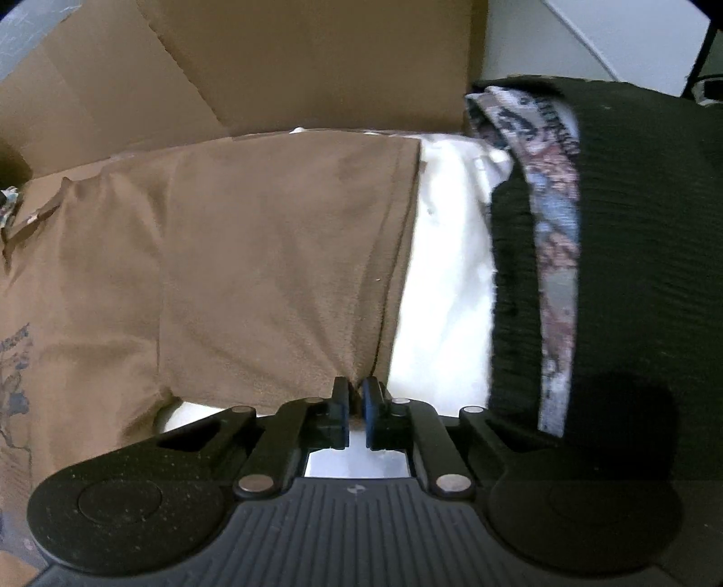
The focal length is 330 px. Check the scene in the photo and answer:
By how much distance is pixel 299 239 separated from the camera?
0.190 m

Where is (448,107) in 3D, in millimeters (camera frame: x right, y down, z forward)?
(69, -154, 215)

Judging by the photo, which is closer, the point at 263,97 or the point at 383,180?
the point at 383,180

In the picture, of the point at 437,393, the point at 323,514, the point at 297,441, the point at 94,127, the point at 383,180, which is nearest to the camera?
the point at 323,514

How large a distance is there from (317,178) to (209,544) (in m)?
0.201

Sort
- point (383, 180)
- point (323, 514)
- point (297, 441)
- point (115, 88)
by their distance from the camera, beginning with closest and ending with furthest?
1. point (323, 514)
2. point (297, 441)
3. point (383, 180)
4. point (115, 88)

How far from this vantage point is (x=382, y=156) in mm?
199

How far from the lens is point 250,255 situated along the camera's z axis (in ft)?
0.634

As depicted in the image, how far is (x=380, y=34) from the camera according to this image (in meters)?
0.165

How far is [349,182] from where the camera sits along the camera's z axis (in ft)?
0.643

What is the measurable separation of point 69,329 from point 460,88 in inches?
13.39

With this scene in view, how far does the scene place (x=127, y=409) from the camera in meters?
0.167

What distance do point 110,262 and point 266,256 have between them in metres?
0.134

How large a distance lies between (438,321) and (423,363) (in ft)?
0.074

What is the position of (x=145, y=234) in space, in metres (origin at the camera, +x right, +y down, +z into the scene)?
(-0.155, -0.057, 0.210)

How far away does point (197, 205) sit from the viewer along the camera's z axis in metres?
0.212

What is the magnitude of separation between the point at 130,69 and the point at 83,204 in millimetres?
145

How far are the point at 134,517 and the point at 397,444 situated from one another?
0.232ft

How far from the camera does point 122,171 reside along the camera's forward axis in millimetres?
239

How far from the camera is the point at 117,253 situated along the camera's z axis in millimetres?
208

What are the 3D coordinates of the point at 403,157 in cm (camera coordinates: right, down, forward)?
(2.9, -9.8, 19.8)

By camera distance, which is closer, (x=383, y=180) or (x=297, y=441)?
(x=297, y=441)
